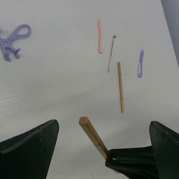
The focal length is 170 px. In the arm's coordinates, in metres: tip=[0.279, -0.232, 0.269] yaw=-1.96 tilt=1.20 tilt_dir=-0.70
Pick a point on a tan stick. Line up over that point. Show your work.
Tan stick: at (94, 138)
Going straight down, the gripper lands at: (34, 131)
Offset right in the image ≈ -0.014 m (measured parallel to the ground, though from here the point appears right of the landing spot)
Offset up in the image ≈ -0.013 m
Image right, in the arm's axes = (cos(yaw), sin(yaw)) = (cos(-1.96), sin(-1.96)) = (-0.379, -0.925)
Image up, in the arm's axes = (-sin(yaw), cos(yaw)) = (0.925, -0.379)
Move = offset right × image right + offset up × image up = -0.014 × (-0.379, -0.925) + (-0.013) × (0.925, -0.379) = (-0.007, 0.018) m
Goal = tip + move = (0.279, -0.232) + (-0.007, 0.018) = (0.272, -0.214) m
Distance to move = √((-0.007)² + 0.018²) = 0.019 m
Lined up before moving (within 0.02 m)? 0.019 < 0.02, so yes
